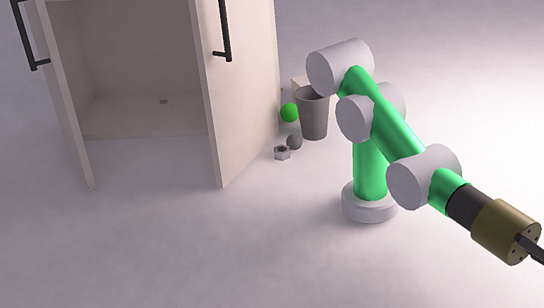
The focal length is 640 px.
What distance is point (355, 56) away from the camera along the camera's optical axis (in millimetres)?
1021

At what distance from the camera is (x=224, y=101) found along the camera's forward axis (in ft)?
3.765

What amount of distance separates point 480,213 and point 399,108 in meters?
0.229

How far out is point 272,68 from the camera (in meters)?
1.281

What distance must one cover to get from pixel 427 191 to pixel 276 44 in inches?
24.95

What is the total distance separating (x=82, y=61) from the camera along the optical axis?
1479 millimetres

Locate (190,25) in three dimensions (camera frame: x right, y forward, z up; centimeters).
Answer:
(-18.4, 144.4, 29.0)

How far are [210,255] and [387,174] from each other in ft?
1.046

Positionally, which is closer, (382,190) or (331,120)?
(382,190)

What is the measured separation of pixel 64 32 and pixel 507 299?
1.028 metres

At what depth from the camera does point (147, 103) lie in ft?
4.943

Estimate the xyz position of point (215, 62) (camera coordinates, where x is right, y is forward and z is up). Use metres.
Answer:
(-0.097, 1.097, 0.156)

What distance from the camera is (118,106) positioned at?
1507 millimetres

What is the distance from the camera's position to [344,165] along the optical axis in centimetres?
124.2

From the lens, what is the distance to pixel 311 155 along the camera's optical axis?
1.284 meters

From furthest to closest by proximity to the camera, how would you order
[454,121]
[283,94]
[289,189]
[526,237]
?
[283,94] > [454,121] > [289,189] > [526,237]

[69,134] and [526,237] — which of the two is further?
[69,134]
